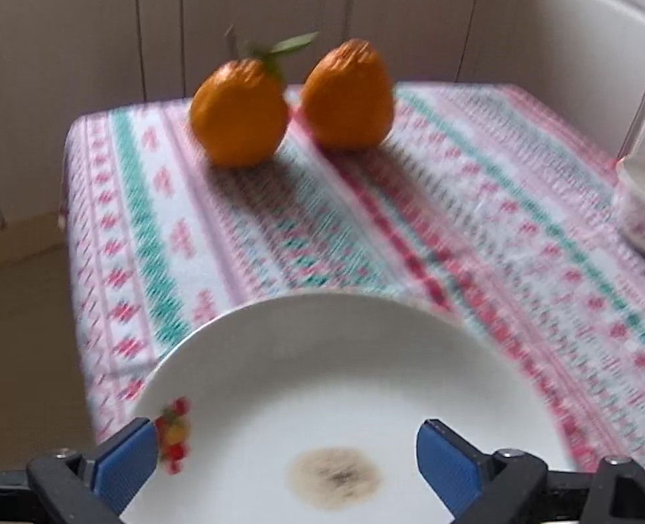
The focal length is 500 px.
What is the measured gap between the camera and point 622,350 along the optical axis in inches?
11.58

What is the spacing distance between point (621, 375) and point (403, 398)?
0.17m

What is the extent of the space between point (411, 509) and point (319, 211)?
222 mm

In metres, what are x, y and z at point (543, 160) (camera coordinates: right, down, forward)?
(0.232, -0.110, 0.477)

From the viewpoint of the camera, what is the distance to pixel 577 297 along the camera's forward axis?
0.33 meters

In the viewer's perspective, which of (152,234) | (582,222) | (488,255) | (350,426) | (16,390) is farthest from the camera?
(16,390)

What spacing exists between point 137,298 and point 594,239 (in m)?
0.36

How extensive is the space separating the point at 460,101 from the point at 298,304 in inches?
16.82

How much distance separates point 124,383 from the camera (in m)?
0.23

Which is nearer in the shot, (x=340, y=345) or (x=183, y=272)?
(x=340, y=345)

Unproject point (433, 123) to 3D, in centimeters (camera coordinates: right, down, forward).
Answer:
(11.7, -14.7, 49.8)

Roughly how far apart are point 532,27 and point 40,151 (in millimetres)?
1138

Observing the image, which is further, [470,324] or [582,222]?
[582,222]

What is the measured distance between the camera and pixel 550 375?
0.27 meters

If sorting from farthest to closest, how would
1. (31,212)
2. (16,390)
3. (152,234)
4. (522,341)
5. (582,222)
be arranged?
(31,212) > (16,390) > (582,222) > (152,234) > (522,341)

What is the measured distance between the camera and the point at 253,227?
334 mm

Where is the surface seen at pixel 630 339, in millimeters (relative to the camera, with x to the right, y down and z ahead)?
(223, 50, 303)

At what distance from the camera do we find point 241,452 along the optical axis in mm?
199

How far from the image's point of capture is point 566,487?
87 millimetres

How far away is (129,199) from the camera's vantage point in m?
0.34

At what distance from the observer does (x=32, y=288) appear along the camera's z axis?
3.227 feet

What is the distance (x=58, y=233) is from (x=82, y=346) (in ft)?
3.05

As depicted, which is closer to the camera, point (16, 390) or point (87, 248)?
point (87, 248)
